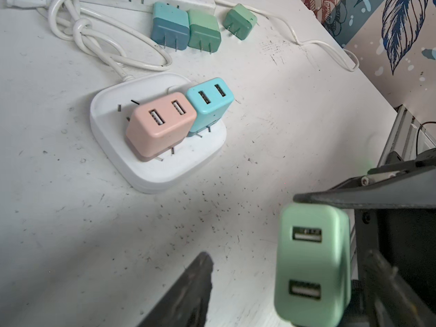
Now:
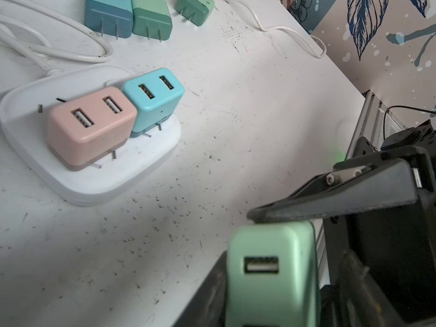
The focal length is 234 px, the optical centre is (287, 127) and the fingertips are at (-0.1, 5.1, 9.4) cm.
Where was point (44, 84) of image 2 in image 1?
[123, 88]
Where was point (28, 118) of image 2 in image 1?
[111, 115]
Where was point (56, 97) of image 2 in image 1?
[130, 99]
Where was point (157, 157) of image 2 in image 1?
[206, 155]
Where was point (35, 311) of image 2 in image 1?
[107, 277]
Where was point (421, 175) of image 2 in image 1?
out of view
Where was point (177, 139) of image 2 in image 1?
[223, 141]
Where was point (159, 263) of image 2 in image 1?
[203, 251]
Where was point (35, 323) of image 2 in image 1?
[107, 286]
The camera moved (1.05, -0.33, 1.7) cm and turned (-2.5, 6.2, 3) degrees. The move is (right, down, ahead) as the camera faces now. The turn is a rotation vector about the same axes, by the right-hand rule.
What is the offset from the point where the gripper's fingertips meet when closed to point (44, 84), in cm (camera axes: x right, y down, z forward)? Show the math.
In image 1: (123, 88)
Lens distortion: small
Without the rotation = (123, 88) rotated by (2.5, -6.2, -3) degrees = (78, 84)
Disparity in x = 78 - 44 = 34 px
Pixels from centre = 78 - 287 = -209 px
Depth = (focal length × move right - pixels from centre × move ahead) / disparity = (234 × 1.05 - (-209) × 1.7) / 34 = (245.7 - (-355.3)) / 34 = 601 / 34 = 17.7 cm
Right of the camera ≈ -18.4 cm
Down from the camera ≈ -3.0 cm
Offset = (right, down, depth) - fingertips = (-18.4, -3.0, 17.7) - (-0.1, 5.1, 9.4) = (-18.3, -8.1, 8.3) cm
Between the fingers? no
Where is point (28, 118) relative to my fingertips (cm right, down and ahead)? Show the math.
In image 1: (111, 115)
Lens distortion: small
Without the rotation = (111, 115) rotated by (2.5, -6.2, -3) degrees = (66, 114)
Disparity in x = 66 - 28 = 38 px
Pixels from centre = 66 - 287 = -221 px
Depth = (focal length × move right - pixels from centre × move ahead) / disparity = (234 × 1.05 - (-221) × 1.7) / 38 = (245.7 - (-375.7)) / 38 = 621.4 / 38 = 16.4 cm
Right of the camera = (x - centre x) × depth / focal length = (28 - 287) × 16.4 / 234 = -18.2 cm
Down from the camera = (y - centre y) × depth / focal length = (118 - 127) × 16.4 / 234 = -0.6 cm
Offset = (right, down, depth) - fingertips = (-18.2, -0.6, 16.4) - (-0.1, 5.1, 9.4) = (-18.1, -5.7, 7.0) cm
Between the fingers? no
